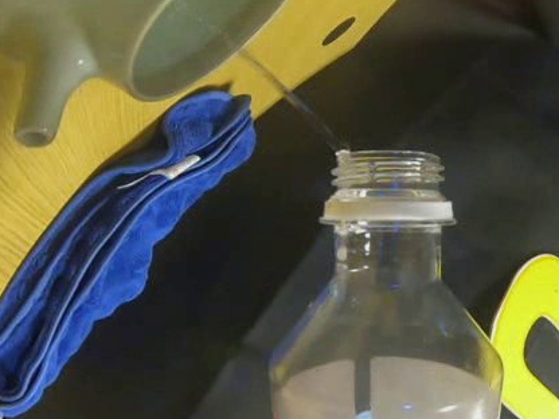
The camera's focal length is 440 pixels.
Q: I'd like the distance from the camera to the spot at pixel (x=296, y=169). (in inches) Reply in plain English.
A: That's 21.9 inches.
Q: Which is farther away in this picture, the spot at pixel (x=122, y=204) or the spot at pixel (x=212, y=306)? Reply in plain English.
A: The spot at pixel (x=212, y=306) sits farther back.
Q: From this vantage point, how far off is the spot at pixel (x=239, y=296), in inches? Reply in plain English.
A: Around 19.2 inches.
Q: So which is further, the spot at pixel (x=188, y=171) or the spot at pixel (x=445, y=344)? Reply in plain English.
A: The spot at pixel (x=188, y=171) sits farther back.
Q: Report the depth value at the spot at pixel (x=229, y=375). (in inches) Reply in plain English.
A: 17.6 inches, roughly.
